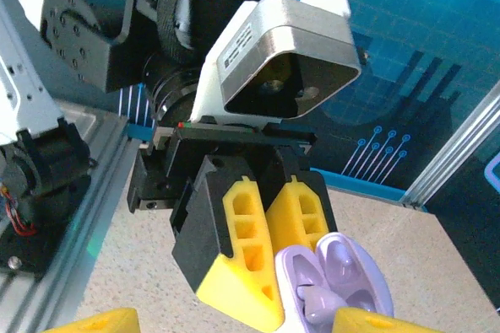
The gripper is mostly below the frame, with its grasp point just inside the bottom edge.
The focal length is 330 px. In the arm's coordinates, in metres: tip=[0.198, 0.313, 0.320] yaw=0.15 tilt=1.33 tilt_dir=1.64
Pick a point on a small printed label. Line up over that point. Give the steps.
Small printed label: at (241, 53)
Where the gripper would land: below the picture
Offset right in the picture ≈ -0.013 m
Offset up in the picture ≈ 0.075 m
Picture right, in the arm's axes = (cos(yaw), sin(yaw)) = (cos(0.15), sin(0.15)) = (0.989, 0.149)
Picture up, in the arm's axes = (-sin(yaw), cos(yaw)) = (-0.149, 0.989)
Move = offset right * picture right + offset up * picture up = -0.013 * (0.989, 0.149) + 0.075 * (-0.149, 0.989) = (-0.024, 0.072) m
Target = tip + move = (0.198, 0.313) + (-0.024, 0.072) = (0.174, 0.385) m
Distance to move = sqrt((-0.024)^2 + 0.072^2) = 0.076 m
Lined up to begin with (within 0.02 m)? 0.076 >= 0.02, so no
